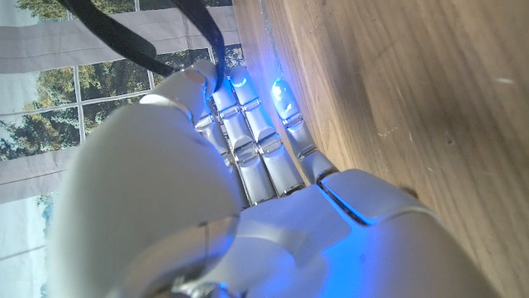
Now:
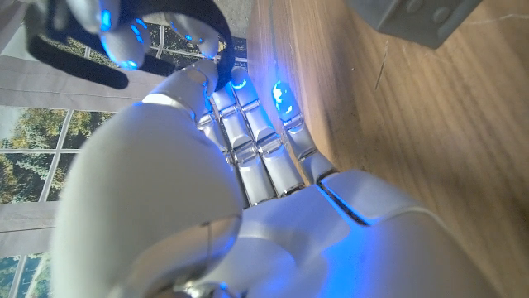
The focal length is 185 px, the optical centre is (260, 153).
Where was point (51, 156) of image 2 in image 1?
[75, 108]
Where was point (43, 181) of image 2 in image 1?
[78, 130]
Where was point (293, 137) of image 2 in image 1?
moved
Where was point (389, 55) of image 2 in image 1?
out of view
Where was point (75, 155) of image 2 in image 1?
[94, 104]
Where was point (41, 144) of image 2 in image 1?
[64, 100]
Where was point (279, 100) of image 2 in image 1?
moved
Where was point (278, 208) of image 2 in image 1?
moved
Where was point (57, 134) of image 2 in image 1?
[73, 89]
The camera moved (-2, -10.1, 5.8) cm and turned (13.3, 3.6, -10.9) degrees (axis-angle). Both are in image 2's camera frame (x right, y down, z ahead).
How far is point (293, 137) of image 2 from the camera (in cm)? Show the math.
Same point in image 1: it moved, so can't triangulate
Depth ≈ 13.7 cm
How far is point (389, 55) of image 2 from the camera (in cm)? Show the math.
Same point in image 1: out of view, so can't triangulate
Depth ≈ 15.7 cm
